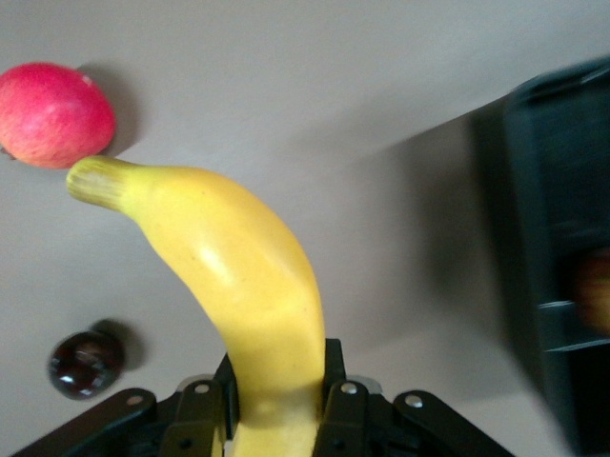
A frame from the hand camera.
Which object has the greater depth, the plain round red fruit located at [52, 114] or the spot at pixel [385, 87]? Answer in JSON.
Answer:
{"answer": "spot at pixel [385, 87]"}
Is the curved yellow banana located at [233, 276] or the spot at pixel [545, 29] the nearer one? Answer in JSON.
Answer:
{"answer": "curved yellow banana located at [233, 276]"}
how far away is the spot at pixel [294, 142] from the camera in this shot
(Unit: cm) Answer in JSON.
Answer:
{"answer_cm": 30.3}
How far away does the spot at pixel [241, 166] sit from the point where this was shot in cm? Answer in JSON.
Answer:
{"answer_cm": 31.1}
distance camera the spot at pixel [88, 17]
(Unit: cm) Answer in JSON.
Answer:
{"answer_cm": 29.2}
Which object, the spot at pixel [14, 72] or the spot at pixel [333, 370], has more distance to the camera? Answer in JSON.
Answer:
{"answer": "spot at pixel [14, 72]"}
